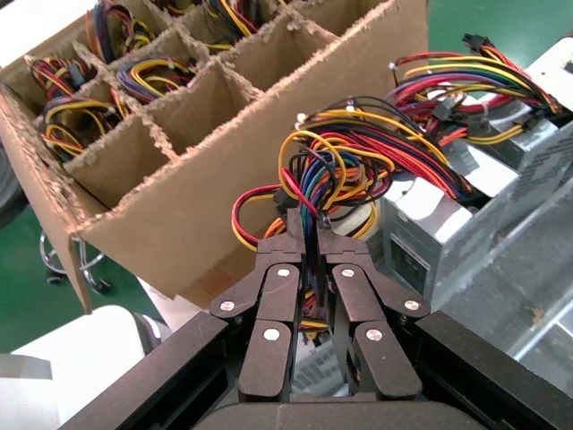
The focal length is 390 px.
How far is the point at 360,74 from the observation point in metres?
0.379

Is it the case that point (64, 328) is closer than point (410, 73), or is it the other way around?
point (410, 73)

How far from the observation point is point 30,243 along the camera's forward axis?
1549mm

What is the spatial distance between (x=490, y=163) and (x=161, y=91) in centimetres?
32.3

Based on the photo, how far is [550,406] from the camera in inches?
2.86

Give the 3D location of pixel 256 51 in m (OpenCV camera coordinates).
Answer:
(-0.031, -0.170, 0.407)

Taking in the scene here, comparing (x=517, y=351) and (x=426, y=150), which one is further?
(x=517, y=351)

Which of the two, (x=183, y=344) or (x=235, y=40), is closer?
(x=183, y=344)

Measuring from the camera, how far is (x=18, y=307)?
56.51 inches

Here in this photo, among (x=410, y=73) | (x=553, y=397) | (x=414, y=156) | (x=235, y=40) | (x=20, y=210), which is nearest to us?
(x=553, y=397)

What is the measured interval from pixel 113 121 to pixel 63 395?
871 millimetres

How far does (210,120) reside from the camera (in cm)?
42.6

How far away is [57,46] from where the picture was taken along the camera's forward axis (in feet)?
1.430

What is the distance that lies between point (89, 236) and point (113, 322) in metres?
0.835

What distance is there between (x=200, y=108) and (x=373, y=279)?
1.120 feet

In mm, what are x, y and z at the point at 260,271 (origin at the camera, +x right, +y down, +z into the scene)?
(-8, 17, 120)

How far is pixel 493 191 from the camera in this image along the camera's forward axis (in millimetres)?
295

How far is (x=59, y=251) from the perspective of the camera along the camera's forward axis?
1.097ft

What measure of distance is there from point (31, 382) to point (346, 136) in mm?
1036

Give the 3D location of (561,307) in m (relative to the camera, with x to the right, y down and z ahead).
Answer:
(0.278, 0.094, 0.393)

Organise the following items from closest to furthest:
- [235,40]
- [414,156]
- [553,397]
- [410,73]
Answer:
[553,397] → [414,156] → [410,73] → [235,40]

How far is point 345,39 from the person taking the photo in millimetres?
345

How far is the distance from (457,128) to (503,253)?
0.202 metres
